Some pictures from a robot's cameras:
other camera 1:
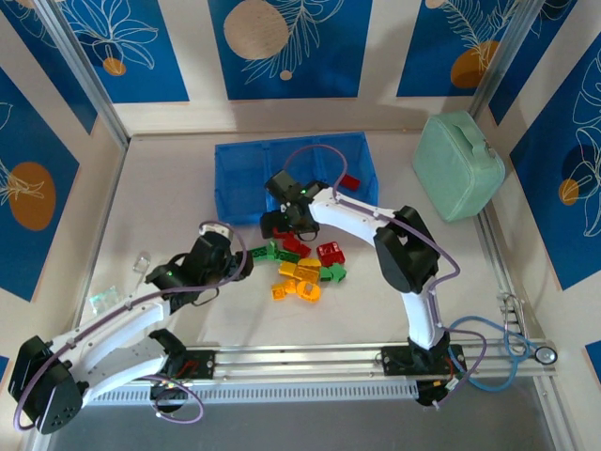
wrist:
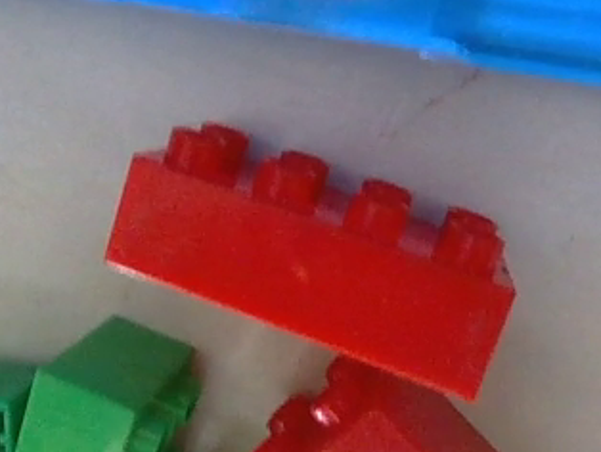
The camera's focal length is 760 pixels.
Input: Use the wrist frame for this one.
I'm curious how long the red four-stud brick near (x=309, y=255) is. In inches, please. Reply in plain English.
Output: Probably 2.5 inches.
